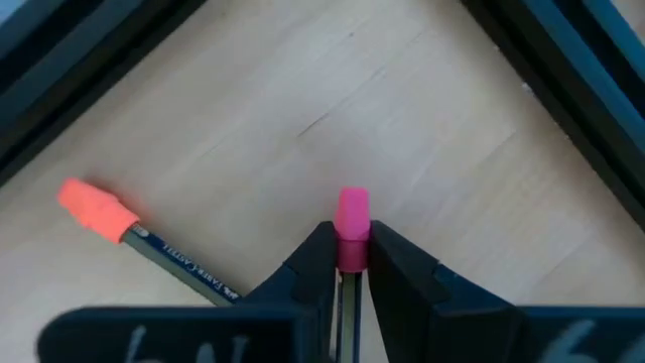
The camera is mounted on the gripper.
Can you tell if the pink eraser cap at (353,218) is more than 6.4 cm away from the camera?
yes
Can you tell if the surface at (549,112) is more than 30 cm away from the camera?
no
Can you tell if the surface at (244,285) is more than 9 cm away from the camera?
yes
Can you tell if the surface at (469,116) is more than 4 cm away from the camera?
yes
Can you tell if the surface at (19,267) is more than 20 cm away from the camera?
no
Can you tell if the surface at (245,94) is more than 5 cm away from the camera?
yes
